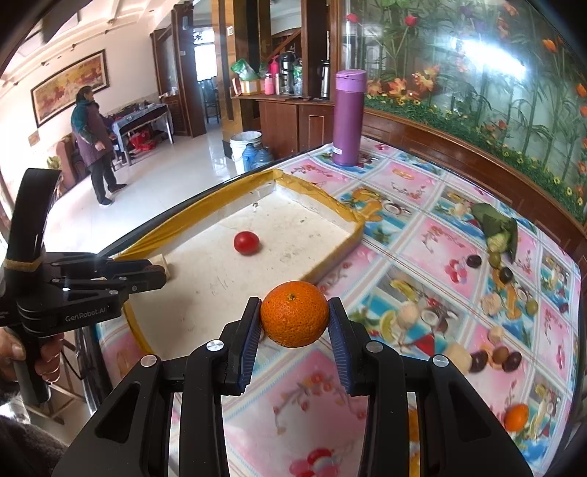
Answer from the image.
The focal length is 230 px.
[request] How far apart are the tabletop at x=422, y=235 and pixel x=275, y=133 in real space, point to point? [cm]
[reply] approx. 154.6 cm
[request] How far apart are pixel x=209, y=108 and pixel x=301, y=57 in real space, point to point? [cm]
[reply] approx. 343.1 cm
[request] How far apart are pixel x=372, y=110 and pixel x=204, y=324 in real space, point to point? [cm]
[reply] approx. 137.3 cm
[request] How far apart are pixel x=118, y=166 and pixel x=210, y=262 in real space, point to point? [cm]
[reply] approx. 387.8 cm
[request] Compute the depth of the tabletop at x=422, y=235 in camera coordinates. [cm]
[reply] approx. 31.3 cm
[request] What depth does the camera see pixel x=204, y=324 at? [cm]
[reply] approx. 22.0 cm
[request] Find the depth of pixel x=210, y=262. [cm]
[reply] approx. 28.3 cm
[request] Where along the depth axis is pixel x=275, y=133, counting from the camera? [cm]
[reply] approx. 157.1 cm
